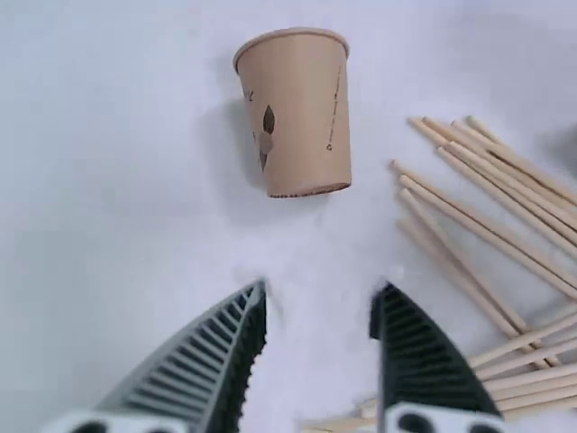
**Question:** depth of the surface at (274, 287)
Measure in millimeters.
**Answer:** approximately 260 millimeters

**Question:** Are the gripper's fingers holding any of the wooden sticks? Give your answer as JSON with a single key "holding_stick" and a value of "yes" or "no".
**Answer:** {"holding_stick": "no"}

**Question:** Is the surface at (528, 105) in excess of 100 millimeters from the lens?
**Answer:** yes

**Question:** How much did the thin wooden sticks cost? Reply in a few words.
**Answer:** Can't tell from the photo.

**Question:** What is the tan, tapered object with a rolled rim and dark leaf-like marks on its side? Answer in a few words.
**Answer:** A paper cup.

**Question:** Tell me if the loose paper cup located at (297, 108) is farther away than the surface at (507, 20).
**Answer:** no

**Question:** Given the surface at (454, 142) and the surface at (323, 138), return the one closer to the camera.
**Answer:** the surface at (323, 138)

